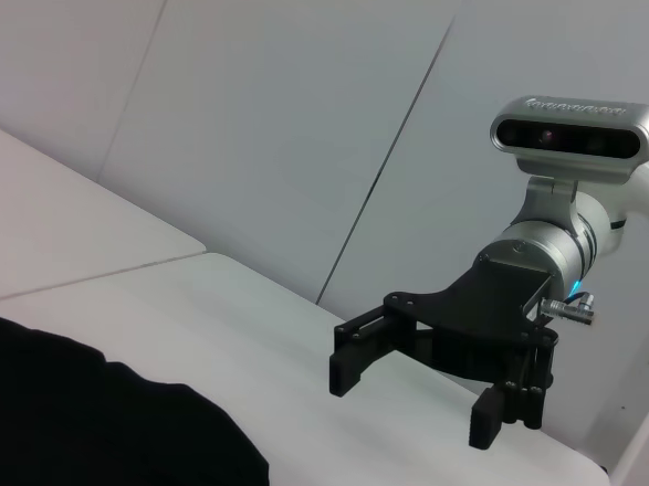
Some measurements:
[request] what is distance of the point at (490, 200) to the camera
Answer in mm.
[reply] Estimated at 789 mm.
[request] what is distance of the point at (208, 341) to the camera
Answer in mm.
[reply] Estimated at 632 mm.
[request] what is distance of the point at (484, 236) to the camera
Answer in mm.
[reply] Estimated at 796 mm.
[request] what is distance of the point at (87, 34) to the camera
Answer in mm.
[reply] Estimated at 909 mm.
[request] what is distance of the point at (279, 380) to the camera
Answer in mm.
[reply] Estimated at 625 mm.
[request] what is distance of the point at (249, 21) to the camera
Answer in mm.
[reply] Estimated at 844 mm.
